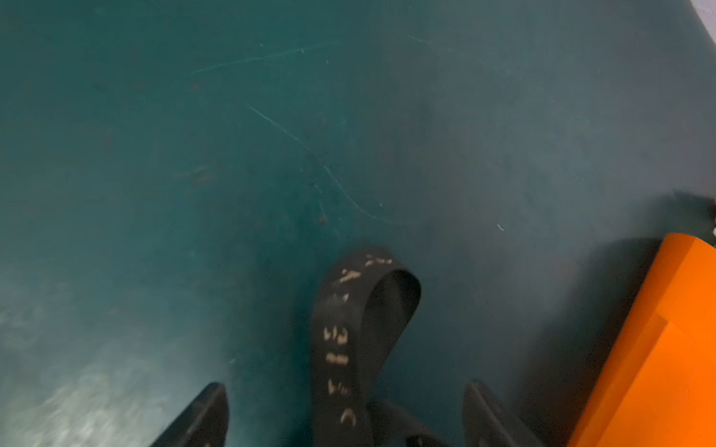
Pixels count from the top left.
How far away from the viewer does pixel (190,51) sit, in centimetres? 15.9 cm
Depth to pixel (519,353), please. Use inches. 7.8 in
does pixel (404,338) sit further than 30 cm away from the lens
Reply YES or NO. NO
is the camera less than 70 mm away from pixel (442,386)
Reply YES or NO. NO
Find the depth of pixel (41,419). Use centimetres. 11.5 cm
